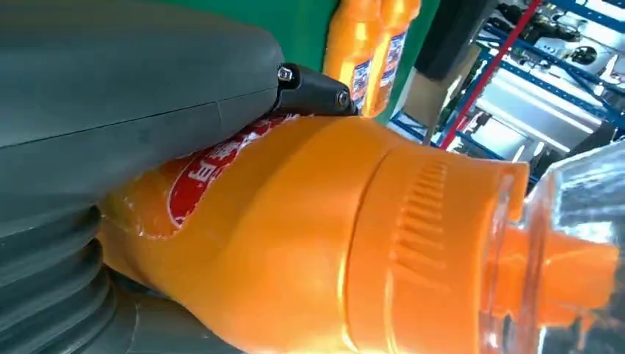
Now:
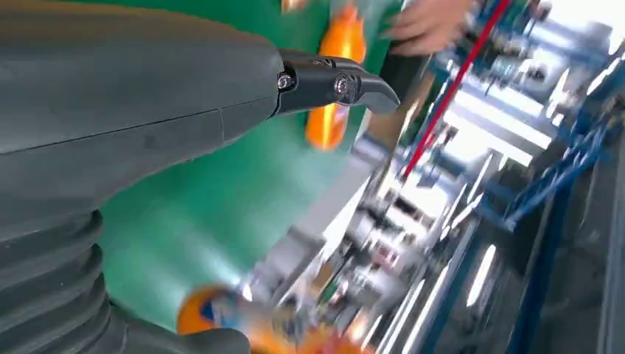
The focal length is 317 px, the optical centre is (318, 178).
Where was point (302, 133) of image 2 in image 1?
hidden
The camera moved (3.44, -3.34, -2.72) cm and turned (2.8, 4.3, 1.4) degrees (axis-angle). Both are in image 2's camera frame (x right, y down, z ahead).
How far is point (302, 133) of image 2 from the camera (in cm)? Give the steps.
In image 1: hidden, so can't triangulate
Depth by eye ≈ 70.7 cm
